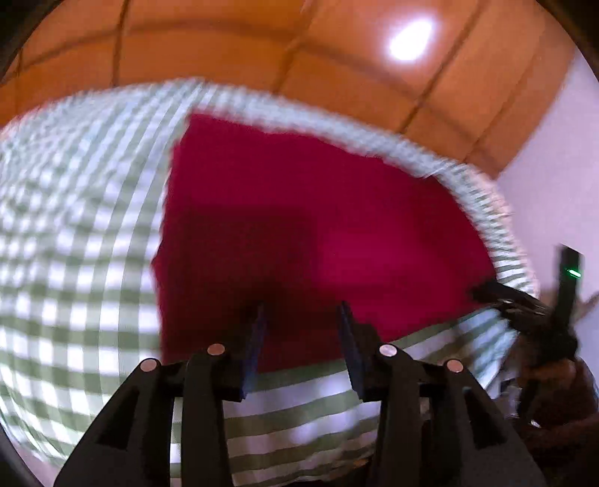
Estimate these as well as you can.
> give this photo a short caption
red cloth on a checked cover
> Is it the case that the red cloth at pixel (299, 224) lies farther from the camera than the spot at pixel (462, 124)? Write 1 for yes and 0 for no.
0
> How far into the scene is the spot at pixel (211, 358), counting from the camera?
70 millimetres
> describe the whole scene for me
a deep red cloth is spread over a green and white checkered cover, with a shiny orange-brown panelled surface behind it. two black gripper fingers reach in from the bottom, and another dark device with a small green light shows at the right edge.
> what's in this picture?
a dark red cloth lies on a green and white checked cover, with black gripper fingers in the foreground.
> Any idea how far the red cloth at pixel (299, 224) is from the spot at pixel (305, 449)?
157 millimetres
